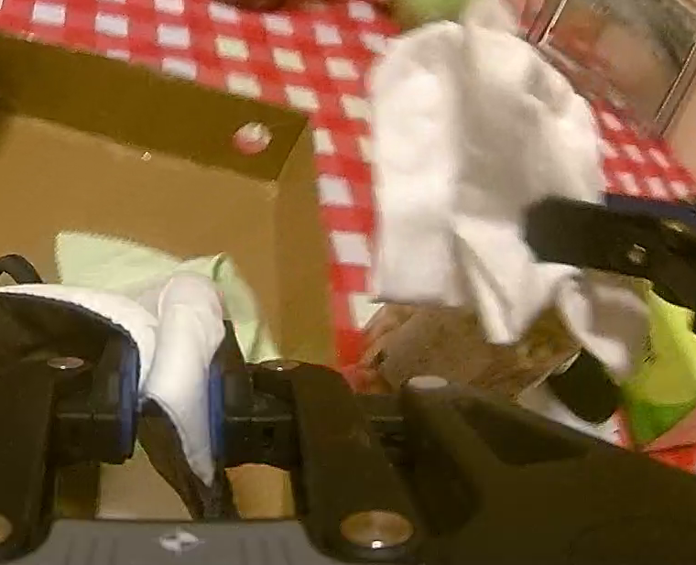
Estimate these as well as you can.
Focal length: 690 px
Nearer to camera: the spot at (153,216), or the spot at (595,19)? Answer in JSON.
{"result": "spot at (153,216)"}
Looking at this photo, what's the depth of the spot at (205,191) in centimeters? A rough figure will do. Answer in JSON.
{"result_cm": 44}
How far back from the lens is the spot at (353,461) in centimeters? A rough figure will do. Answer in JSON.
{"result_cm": 8}
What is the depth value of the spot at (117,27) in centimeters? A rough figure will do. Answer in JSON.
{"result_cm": 51}
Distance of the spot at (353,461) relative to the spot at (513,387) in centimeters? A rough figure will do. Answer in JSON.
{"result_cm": 29}
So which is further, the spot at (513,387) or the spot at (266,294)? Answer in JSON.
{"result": "spot at (266,294)"}
